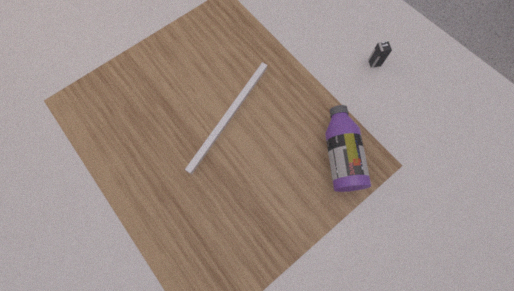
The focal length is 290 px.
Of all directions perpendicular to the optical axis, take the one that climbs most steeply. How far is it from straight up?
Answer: 71°
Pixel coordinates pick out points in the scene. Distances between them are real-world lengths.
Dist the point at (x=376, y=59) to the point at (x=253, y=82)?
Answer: 23 cm
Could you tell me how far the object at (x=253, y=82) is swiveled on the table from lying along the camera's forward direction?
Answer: 33°
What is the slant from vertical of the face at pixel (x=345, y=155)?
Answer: 69°
